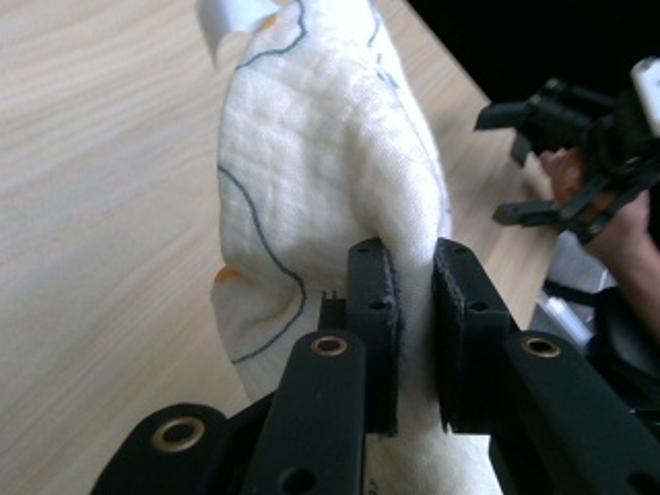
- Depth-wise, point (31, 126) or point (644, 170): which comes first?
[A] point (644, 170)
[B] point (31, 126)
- B
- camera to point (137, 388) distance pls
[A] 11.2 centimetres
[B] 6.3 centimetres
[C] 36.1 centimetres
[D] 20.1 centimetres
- D
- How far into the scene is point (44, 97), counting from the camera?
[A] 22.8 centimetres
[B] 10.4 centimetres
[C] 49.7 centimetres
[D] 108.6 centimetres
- A
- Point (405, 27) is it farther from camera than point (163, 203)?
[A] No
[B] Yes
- B
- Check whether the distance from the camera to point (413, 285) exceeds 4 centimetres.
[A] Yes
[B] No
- A
